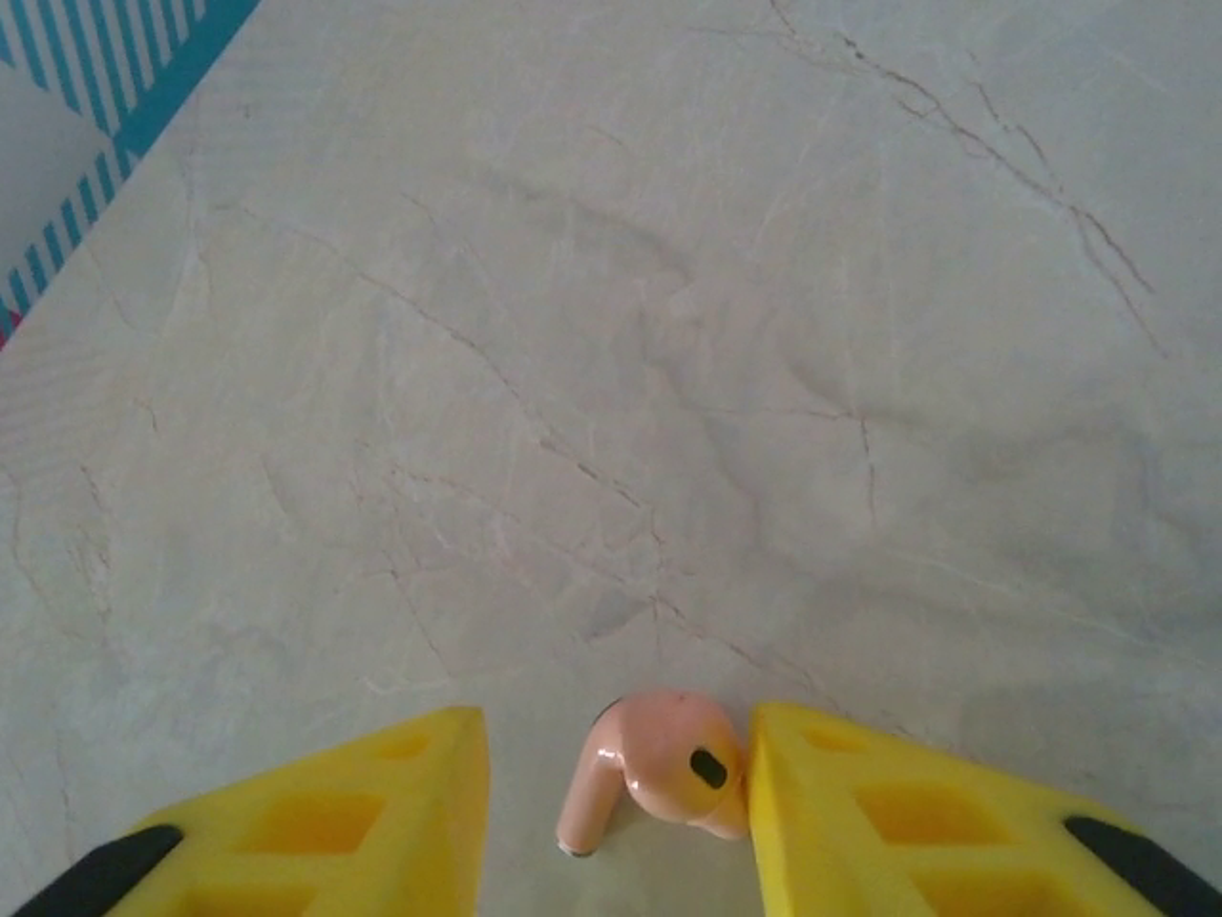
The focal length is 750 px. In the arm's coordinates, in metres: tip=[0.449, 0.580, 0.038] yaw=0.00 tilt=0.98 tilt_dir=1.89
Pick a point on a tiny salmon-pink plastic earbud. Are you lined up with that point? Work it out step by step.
Tiny salmon-pink plastic earbud: pixel (669, 746)
Spot straight below the gripper: (614, 744)
Error right in the picture ≈ 0.008 m
Error up in the picture ≈ -0.001 m
Picture right, in the arm's axes = (cos(yaw), sin(yaw)) = (cos(0.00), sin(0.00)) = (1.000, 0.000)
Picture up, in the arm's axes = (-sin(yaw), cos(yaw)) = (0.000, 1.000)
Move = error right · picture right + error up · picture up = 0.008 · (1.000, 0.000) + (-0.001) · (0.000, 1.000) = (0.008, -0.001) m
Goal = tip + move = (0.449, 0.580) + (0.008, -0.001) = (0.457, 0.579) m
Length of the move = √(0.008² + (-0.001)²) = 0.008 m
Lined up (within 0.02 m)? 0.008 < 0.02, so yes
